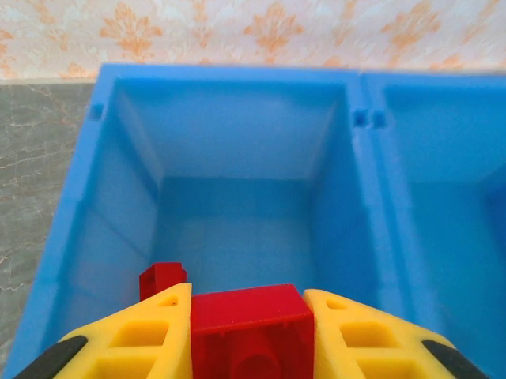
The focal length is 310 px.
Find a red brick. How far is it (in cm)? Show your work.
Position in the image: (249, 309)
Opposite edges: (191, 331), (313, 331)
Size in pixels = 313 - 191 = 122 px
Actual size: about 2.7 cm
Distance from the camera = focal length * actual size / size in pixels = 310 * 2.7 / 122 = 6.9 cm
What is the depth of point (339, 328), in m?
0.069
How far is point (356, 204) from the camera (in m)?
0.155
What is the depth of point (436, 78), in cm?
18.1
